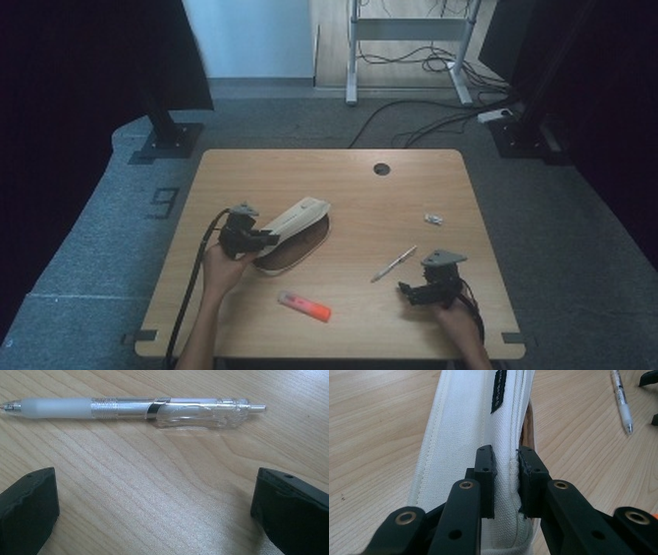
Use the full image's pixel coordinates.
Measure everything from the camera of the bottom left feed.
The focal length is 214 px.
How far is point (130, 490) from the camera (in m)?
0.10
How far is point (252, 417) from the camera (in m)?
0.12
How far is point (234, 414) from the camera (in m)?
0.12
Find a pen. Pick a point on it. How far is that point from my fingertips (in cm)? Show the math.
Where the fingertips would meet: pixel (153, 476), depth: about 11.2 cm
Pen: pixel (134, 408), depth: about 11.6 cm
Ahead = object depth - fingertip depth = 11.6 - 11.2 = 0.4 cm
Right of the fingertips: about -0.9 cm
Down from the fingertips: about -3.6 cm
Distance = sqrt(ahead^2 + right^2 + down^2) = sqrt(0.4^2 + (-0.9)^2 + (-3.6)^2) = 3.7 cm
